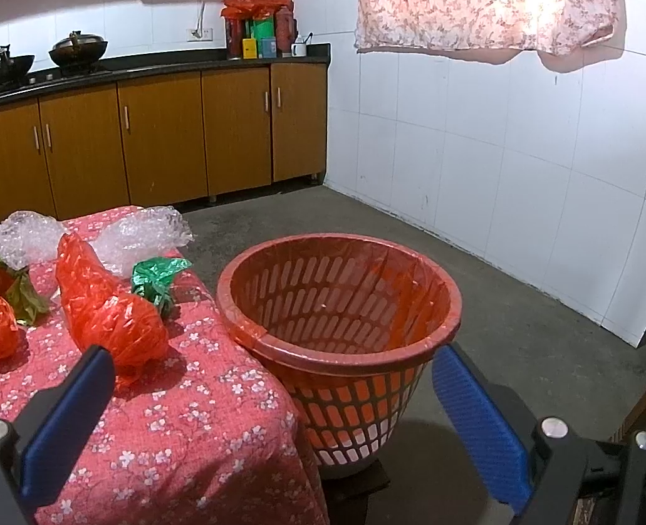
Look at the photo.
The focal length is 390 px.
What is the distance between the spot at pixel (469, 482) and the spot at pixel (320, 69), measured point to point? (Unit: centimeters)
205.3cm
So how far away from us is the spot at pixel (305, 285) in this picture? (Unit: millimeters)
570mm
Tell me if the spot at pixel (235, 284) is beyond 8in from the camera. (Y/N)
Y
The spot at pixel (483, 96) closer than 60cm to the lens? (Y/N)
N
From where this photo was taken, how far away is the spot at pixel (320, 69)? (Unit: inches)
78.3in
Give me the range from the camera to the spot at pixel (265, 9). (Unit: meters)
1.932m
